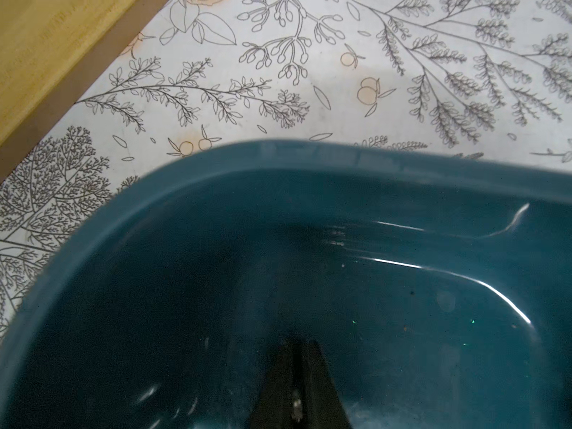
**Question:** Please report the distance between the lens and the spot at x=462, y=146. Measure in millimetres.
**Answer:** 106 mm from the camera.

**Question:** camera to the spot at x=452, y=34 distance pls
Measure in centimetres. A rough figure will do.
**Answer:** Close to 11 cm.

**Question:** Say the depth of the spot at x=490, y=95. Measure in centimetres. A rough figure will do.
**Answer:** 11 cm.

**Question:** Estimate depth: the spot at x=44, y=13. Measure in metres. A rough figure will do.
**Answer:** 0.12 m, roughly.

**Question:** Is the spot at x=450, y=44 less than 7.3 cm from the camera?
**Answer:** No

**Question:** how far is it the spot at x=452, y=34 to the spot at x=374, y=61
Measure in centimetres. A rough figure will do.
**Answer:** Looks like 4 cm.

